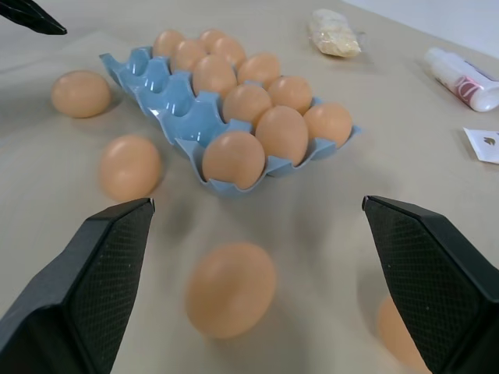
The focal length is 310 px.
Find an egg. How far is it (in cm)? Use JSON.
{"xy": [231, 288], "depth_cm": 13.0}
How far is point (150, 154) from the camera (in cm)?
19.8
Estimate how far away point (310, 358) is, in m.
0.141
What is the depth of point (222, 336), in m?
0.129
